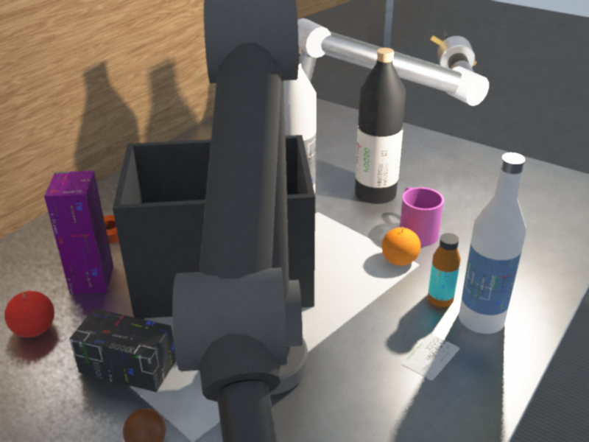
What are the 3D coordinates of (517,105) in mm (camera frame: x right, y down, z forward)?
(1225, -631, 3734)

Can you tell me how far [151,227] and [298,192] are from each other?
0.301 meters

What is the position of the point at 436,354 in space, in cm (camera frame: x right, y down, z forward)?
(22.1, 20.7, 105.6)

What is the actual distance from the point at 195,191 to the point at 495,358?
0.578 m

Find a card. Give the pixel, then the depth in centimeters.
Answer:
(431, 356), 105.2 centimeters

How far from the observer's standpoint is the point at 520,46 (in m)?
4.465

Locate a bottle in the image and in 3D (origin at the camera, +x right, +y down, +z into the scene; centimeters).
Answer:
(379, 132), at (16.4, -17.1, 131.0)

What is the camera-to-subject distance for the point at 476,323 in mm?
1087

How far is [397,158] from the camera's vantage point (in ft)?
4.467

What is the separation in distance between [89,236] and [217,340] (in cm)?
57.1

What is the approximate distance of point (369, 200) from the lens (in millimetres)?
1403

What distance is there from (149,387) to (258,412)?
44.7cm

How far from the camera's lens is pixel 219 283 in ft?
2.087

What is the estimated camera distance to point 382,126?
130.3 centimetres

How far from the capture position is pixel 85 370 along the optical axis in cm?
102.1

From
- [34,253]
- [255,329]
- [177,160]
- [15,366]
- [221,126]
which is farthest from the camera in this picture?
[34,253]

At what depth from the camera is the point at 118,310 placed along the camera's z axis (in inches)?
45.17

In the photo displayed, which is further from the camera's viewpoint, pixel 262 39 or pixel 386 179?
pixel 386 179

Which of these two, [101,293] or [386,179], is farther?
[386,179]
